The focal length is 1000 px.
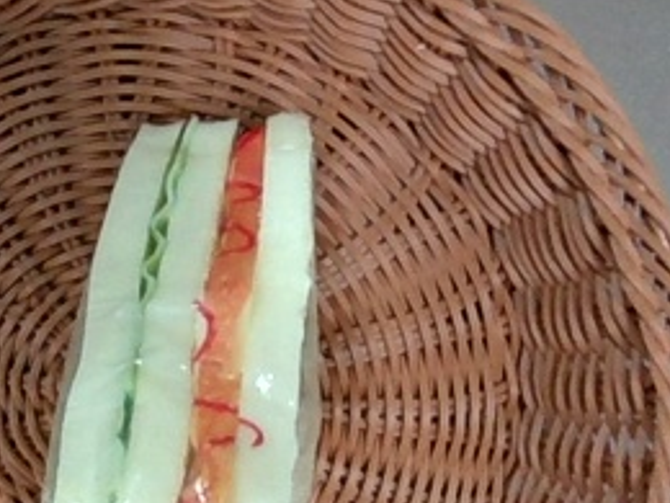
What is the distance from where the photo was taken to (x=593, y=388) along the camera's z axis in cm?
26.0

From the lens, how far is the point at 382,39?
25.3 cm

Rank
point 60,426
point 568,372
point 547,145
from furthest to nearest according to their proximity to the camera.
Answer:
1. point 568,372
2. point 547,145
3. point 60,426

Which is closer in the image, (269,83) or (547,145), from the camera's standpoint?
(547,145)

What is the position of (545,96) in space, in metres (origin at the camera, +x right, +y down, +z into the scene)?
(0.048, -0.035, 0.230)

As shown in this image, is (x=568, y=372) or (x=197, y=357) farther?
(x=568, y=372)

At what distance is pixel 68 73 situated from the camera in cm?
27.0

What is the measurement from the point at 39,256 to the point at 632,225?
15.8 cm

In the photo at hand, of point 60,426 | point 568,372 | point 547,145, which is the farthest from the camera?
point 568,372

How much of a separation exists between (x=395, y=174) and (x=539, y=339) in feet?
0.20

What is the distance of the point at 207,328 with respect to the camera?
0.21 m

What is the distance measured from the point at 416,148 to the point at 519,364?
69 millimetres

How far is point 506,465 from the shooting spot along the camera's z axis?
0.958 ft

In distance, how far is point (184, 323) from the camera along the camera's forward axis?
0.690 feet

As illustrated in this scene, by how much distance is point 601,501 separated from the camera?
0.26 metres

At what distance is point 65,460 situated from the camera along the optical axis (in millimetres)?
197

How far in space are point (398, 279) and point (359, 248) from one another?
0.54 inches

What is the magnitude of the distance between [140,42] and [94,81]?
17 mm

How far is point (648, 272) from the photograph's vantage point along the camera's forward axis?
0.784 feet

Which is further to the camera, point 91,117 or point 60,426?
point 91,117

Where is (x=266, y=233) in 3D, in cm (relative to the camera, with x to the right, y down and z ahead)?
(-1.6, -0.4, 22.7)

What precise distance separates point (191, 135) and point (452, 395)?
104 mm

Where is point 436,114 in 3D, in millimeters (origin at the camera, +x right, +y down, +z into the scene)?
(26, -36, 263)
